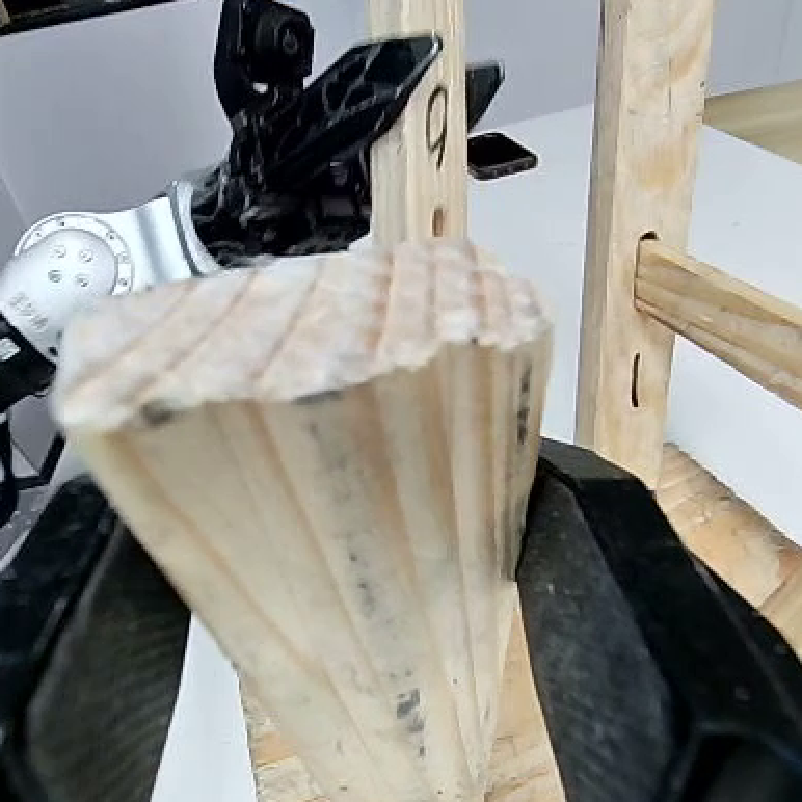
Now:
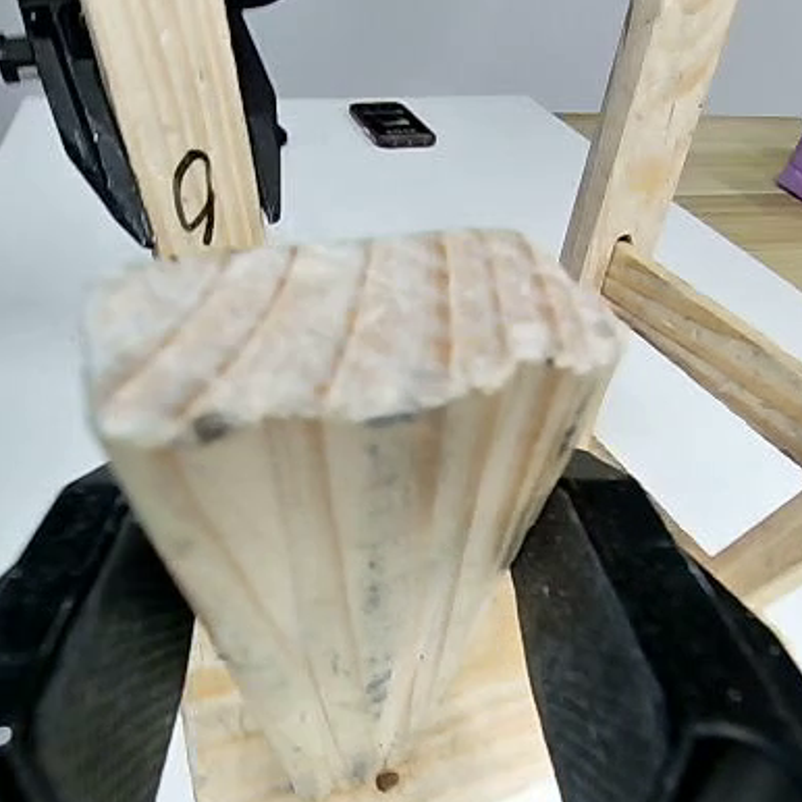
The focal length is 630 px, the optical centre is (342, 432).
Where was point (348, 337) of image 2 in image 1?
moved
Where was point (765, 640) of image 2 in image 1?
on the gripper
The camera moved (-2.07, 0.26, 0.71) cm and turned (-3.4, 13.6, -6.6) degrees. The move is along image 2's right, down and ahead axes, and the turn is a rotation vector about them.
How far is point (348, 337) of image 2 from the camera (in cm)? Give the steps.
Match in image 1: it moved, so can't triangulate
Estimated depth ≈ 6.1 cm
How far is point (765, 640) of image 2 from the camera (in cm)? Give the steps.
Match in image 1: it moves with the camera, so can't triangulate
Estimated depth ≈ 5.9 cm
